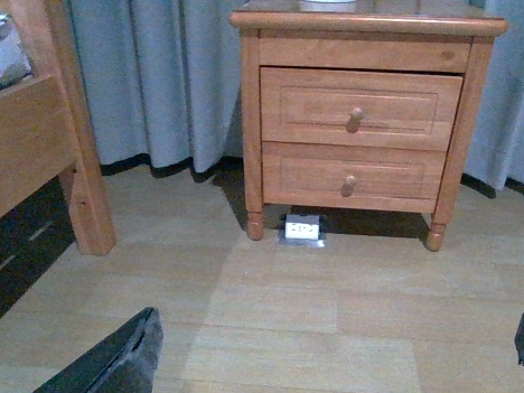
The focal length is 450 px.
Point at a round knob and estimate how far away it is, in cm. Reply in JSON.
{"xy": [356, 115], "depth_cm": 83.2}
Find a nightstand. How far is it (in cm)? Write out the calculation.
Position in the image: (361, 92)
Edge pixels: (243, 113), (473, 127)
Apparent size = √((473 − 243)² + (127 − 113)²) = 230 px
Actual size ≈ 43.1 cm
Distance = focal length × actual size ÷ apparent size = 450 × 43.1 ÷ 230 = 84.3 cm
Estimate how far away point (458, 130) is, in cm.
83.2
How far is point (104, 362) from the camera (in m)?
0.079
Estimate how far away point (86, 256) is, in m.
0.984
